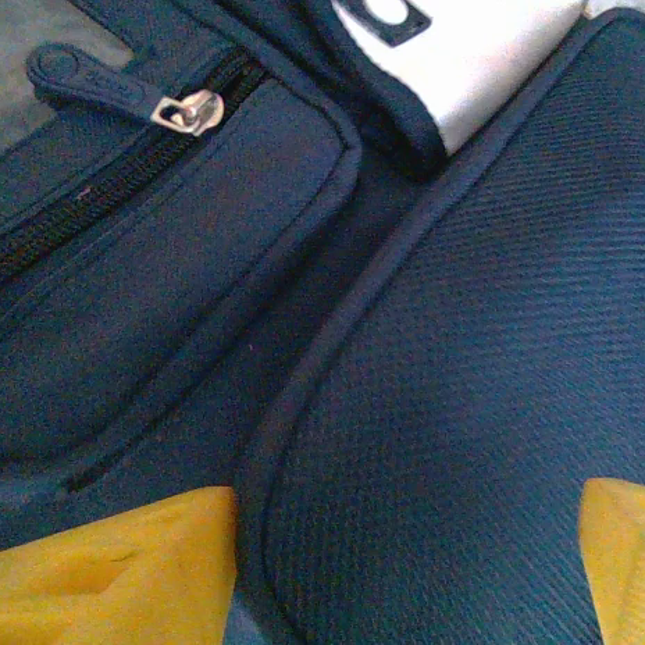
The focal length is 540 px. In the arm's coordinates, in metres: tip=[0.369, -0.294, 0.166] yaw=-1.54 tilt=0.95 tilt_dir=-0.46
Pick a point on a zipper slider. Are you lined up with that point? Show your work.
Zipper slider: pixel (63, 71)
Spot straight below the gripper: (371, 510)
Error right in the image ≈ -0.068 m
Error up in the image ≈ 0.097 m
Image right, in the arm's axes = (cos(yaw), sin(yaw)) = (cos(-1.54), sin(-1.54)) = (0.031, -1.000)
Image up, in the arm's axes = (-sin(yaw), cos(yaw)) = (1.000, 0.031)
Move = error right × image right + error up × image up = -0.068 × (0.031, -1.000) + 0.097 × (1.000, 0.031) = (0.095, 0.071) m
Goal = tip + move = (0.369, -0.294) + (0.095, 0.071) = (0.464, -0.223) m
Length of the move = √(0.095² + 0.071²) = 0.119 m
Lined up (within 0.02 m)? 0.119 ≥ 0.02, so no
